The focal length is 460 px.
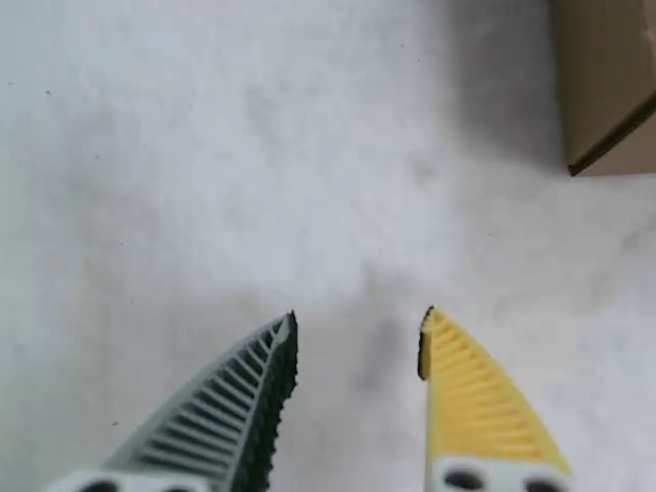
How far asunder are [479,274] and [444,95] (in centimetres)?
5.9

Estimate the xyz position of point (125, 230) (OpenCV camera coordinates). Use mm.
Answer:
(-69, -6, 157)

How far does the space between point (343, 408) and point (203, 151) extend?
0.096 m

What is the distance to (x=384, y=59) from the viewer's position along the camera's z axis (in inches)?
6.15

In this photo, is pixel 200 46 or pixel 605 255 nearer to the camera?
pixel 605 255

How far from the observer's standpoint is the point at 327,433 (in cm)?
13.8

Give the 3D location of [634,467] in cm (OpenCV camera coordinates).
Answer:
(8.4, 6.1, 12.6)

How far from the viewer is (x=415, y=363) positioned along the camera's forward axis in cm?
13.8

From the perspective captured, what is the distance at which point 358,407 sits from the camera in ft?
0.454

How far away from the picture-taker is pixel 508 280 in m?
0.139

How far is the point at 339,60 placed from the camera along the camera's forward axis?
0.158m

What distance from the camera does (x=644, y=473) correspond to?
0.413 feet

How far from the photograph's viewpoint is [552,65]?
0.483 feet

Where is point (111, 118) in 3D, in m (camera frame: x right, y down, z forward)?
(-0.078, -0.046, 0.166)

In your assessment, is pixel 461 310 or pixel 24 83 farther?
pixel 24 83

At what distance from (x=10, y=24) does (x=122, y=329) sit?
0.431 feet

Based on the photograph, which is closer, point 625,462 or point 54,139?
point 625,462

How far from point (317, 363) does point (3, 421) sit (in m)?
0.106

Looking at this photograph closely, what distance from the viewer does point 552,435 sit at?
13.0 centimetres

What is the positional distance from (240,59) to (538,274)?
12.2 cm

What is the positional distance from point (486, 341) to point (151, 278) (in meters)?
0.108
